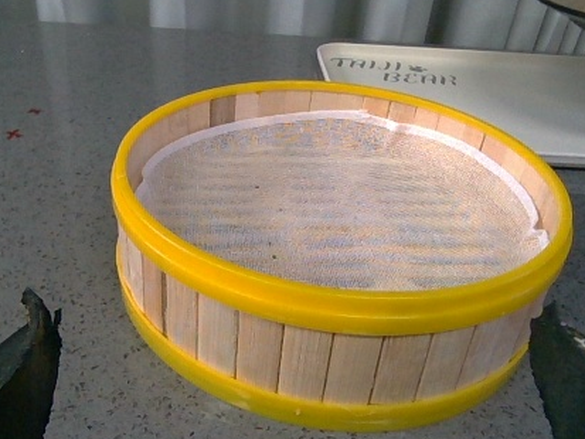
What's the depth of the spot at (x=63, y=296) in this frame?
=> The spot at (x=63, y=296) is at a depth of 0.278 metres.
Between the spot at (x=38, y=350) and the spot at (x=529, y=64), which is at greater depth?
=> Depth comparison of the spot at (x=38, y=350) and the spot at (x=529, y=64): the farther is the spot at (x=529, y=64).
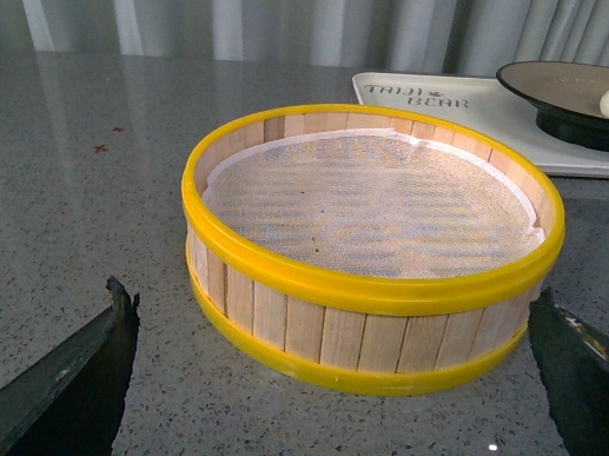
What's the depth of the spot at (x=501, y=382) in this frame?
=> The spot at (x=501, y=382) is at a depth of 0.244 metres.
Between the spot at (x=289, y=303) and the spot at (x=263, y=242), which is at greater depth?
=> Depth comparison of the spot at (x=289, y=303) and the spot at (x=263, y=242): the farther is the spot at (x=263, y=242).
